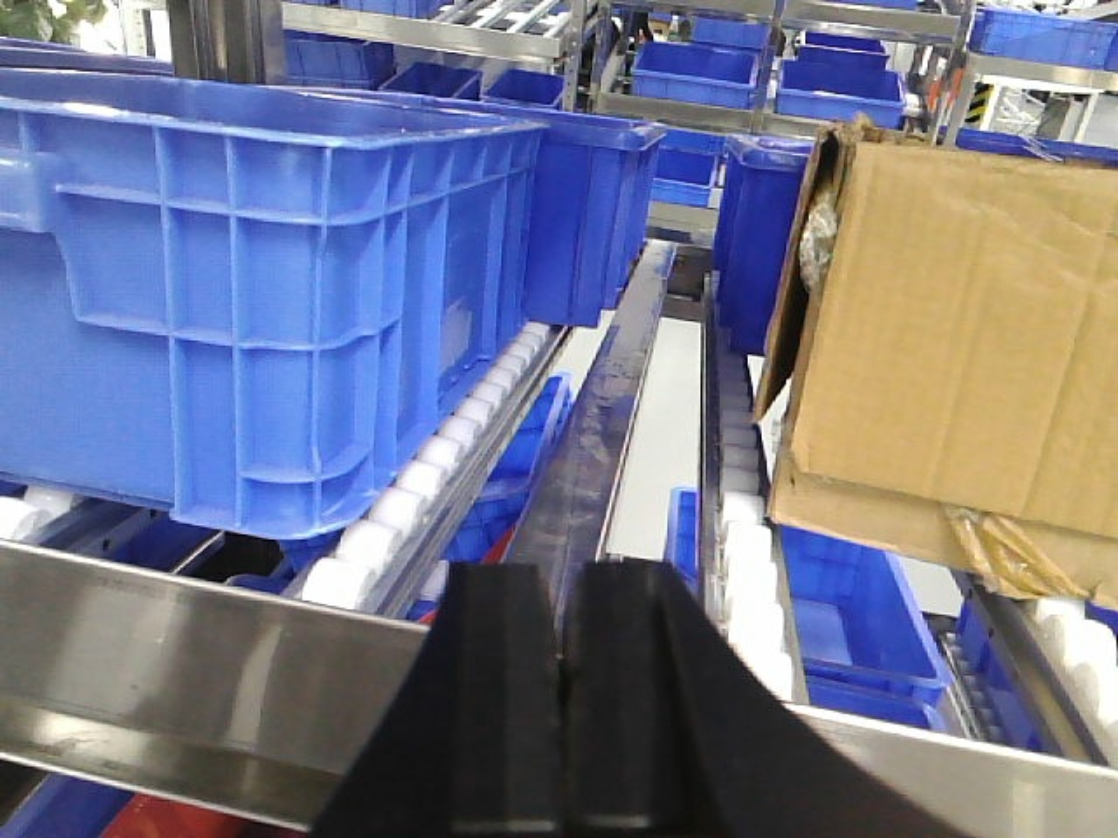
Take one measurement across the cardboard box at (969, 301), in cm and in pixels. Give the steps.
Physical size: about 19.5 cm
Edges: (925, 561), (995, 155)
Apparent size = sqrt((995 - 925)^2 + (561 - 155)^2) = 412 px
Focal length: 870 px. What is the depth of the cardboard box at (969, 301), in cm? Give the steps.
Depth = focal length * physical size / apparent size = 870 * 19.5 / 412 = 41.2 cm
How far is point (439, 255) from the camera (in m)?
0.453
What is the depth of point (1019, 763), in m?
0.277
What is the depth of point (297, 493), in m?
0.365
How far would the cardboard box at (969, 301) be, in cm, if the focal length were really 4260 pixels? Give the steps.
Depth = focal length * physical size / apparent size = 4260 * 19.5 / 412 = 201.6 cm
